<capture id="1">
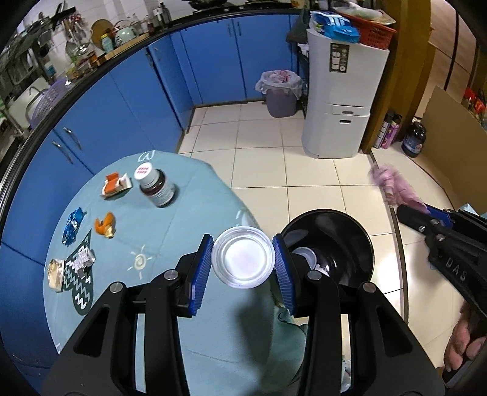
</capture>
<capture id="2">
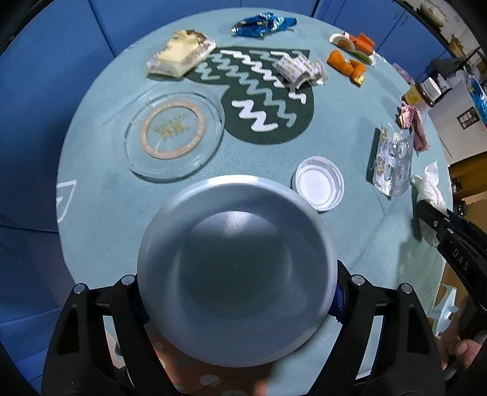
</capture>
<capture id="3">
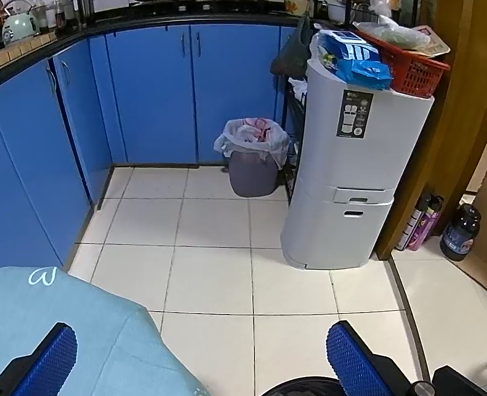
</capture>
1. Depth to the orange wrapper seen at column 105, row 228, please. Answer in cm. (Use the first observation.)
about 25.6 centimetres
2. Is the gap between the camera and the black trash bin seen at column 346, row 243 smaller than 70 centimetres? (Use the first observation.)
yes
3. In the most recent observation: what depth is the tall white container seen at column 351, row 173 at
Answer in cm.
about 86.2 centimetres
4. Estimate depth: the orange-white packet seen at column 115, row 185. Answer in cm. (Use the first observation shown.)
about 28.7 centimetres
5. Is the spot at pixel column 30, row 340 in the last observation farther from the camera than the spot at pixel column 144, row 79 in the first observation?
no
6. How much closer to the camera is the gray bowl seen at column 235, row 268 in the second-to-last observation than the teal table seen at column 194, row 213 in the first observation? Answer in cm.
16.0 centimetres
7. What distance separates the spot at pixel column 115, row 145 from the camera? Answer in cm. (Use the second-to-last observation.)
about 13.3 centimetres
